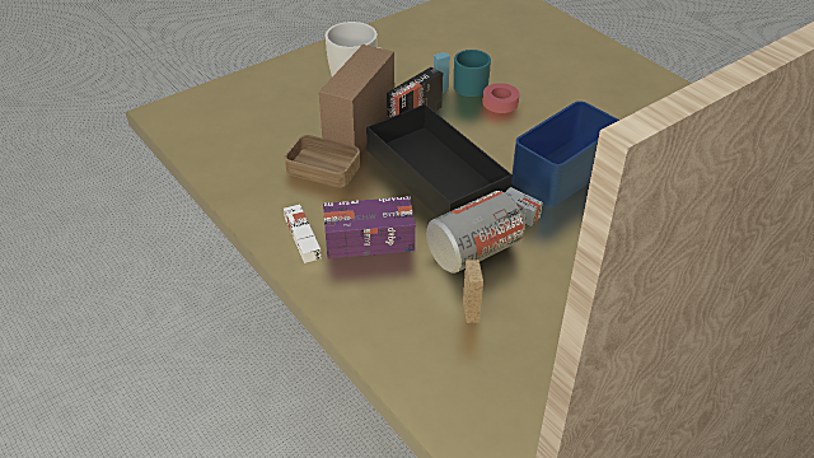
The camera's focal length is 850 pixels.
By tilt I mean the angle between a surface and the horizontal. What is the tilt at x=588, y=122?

90°

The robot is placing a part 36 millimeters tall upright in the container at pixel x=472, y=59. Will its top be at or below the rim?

yep

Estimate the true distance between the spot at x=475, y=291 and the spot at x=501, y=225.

118 millimeters

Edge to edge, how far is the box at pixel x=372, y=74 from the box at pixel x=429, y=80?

10 millimeters

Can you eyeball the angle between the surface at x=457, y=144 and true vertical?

1°

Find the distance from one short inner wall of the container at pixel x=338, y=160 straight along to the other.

93 millimeters

